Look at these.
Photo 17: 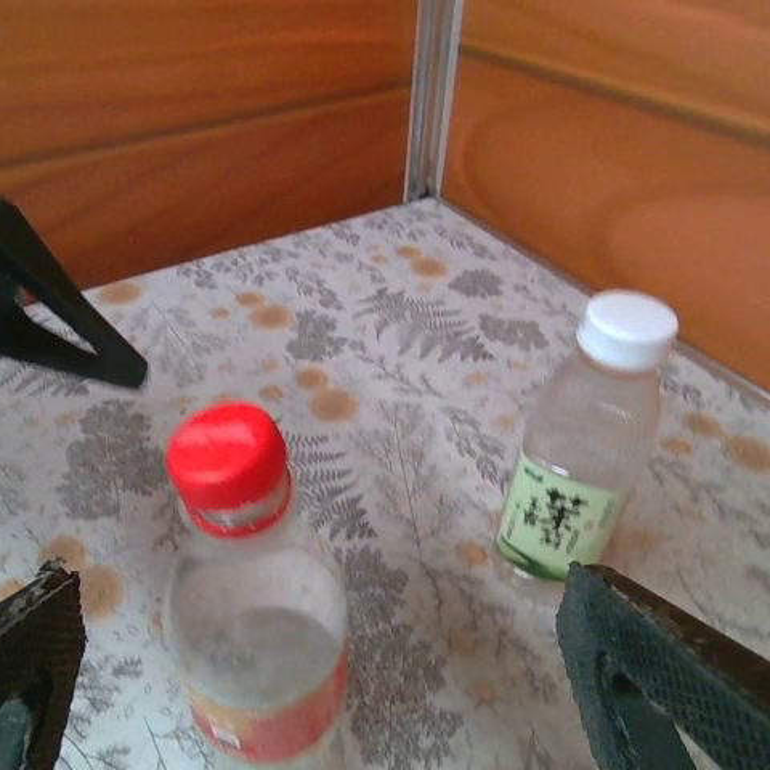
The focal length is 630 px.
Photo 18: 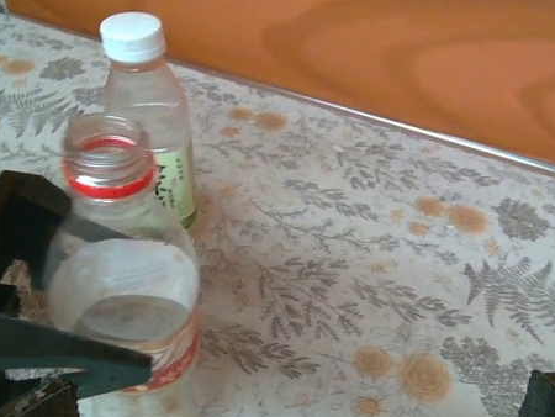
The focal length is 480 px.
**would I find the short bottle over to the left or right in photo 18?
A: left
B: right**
A

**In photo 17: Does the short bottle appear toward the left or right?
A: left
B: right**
A

